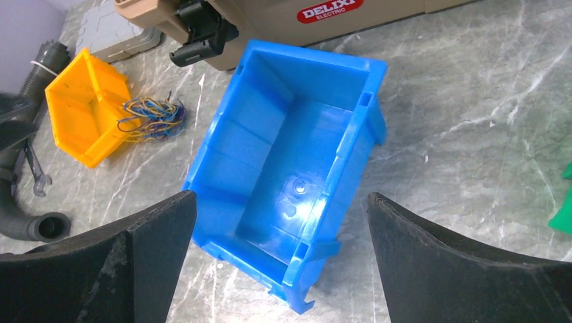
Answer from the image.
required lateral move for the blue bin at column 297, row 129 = right
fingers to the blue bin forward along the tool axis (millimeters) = 201
